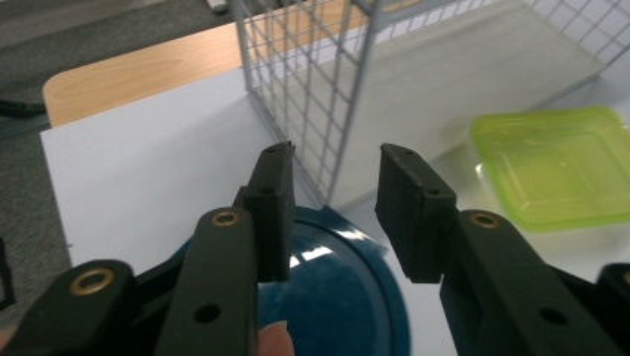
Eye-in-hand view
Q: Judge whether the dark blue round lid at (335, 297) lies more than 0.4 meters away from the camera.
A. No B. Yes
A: A
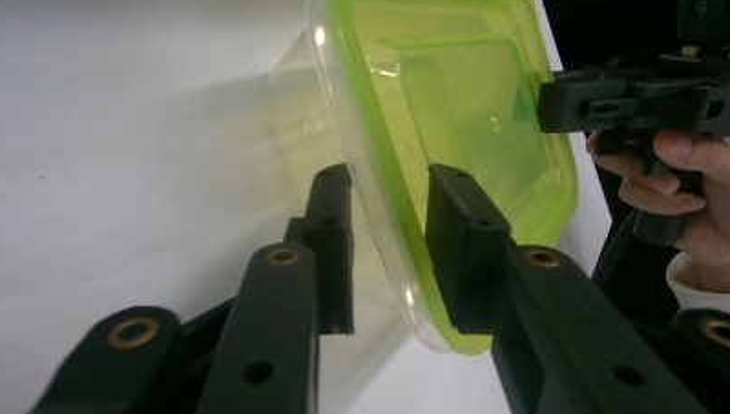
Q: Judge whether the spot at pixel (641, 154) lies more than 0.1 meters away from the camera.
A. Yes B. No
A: A
